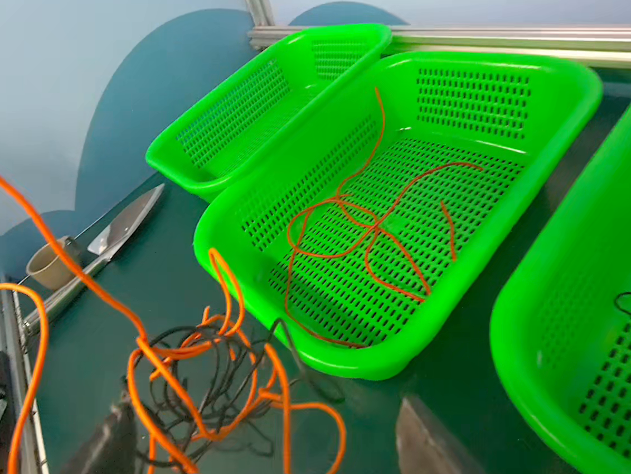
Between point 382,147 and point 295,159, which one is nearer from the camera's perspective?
point 295,159

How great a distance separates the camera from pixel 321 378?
366 millimetres

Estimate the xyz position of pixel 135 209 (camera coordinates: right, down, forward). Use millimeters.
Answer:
(-328, -48, 635)

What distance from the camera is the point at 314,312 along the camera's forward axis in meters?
0.409

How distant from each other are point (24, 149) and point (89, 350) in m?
0.395

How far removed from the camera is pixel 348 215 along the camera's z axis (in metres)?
0.481

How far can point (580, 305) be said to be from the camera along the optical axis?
12.27 inches

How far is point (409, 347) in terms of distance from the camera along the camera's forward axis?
0.263m

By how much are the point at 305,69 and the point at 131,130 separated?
375 mm

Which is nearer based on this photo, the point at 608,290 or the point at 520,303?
the point at 520,303

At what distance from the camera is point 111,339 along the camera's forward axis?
0.470m

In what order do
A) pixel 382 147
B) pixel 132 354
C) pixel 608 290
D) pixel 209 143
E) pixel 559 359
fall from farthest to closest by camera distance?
pixel 209 143
pixel 382 147
pixel 132 354
pixel 608 290
pixel 559 359

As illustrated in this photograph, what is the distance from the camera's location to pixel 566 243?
0.282 meters

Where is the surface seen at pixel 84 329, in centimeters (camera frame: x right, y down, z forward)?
(-32.9, 12.2, 49.4)

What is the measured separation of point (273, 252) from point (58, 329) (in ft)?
1.136

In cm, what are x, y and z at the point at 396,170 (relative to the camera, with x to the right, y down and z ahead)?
(10.2, -8.5, 51.8)

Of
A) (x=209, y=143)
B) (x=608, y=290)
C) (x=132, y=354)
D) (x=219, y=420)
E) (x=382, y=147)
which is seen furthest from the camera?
(x=209, y=143)

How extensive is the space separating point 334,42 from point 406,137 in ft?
0.745

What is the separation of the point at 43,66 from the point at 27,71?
29mm

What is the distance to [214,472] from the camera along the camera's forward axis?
0.335m

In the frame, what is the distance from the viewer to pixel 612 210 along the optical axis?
30.9 cm

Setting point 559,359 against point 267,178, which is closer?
point 559,359

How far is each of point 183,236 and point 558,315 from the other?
469 millimetres
